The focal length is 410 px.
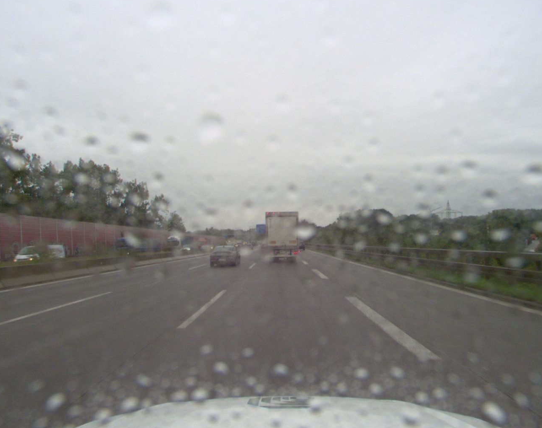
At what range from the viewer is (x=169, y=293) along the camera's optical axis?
13112 millimetres

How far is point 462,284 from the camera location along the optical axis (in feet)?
42.4

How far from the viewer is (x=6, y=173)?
2837 inches

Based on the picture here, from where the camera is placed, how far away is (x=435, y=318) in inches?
316

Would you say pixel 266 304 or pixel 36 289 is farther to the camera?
pixel 36 289

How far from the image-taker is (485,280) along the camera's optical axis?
12837 millimetres

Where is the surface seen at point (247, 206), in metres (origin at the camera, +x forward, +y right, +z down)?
(31.16, -1.77, -0.47)

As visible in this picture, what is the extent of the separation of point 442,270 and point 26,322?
48.0 ft

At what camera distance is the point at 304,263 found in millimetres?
30507

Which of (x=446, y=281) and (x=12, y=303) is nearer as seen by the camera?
(x=12, y=303)

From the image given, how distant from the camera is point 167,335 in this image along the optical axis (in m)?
6.91

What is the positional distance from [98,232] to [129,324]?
224 ft

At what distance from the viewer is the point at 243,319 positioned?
8109 millimetres

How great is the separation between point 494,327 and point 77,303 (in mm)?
10094

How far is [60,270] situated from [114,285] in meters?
5.22

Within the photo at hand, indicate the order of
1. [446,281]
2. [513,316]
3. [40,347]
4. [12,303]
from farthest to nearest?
[446,281]
[12,303]
[513,316]
[40,347]

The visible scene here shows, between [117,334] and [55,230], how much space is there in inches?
2249

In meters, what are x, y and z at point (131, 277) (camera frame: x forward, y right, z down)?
(20.21, -6.90, 3.13)

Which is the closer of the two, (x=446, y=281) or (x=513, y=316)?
(x=513, y=316)

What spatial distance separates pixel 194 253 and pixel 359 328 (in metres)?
44.9

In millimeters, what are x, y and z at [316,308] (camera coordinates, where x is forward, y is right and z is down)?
(9338, 1056, 2182)

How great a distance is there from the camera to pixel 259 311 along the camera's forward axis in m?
9.21

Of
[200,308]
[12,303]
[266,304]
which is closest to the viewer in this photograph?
[200,308]
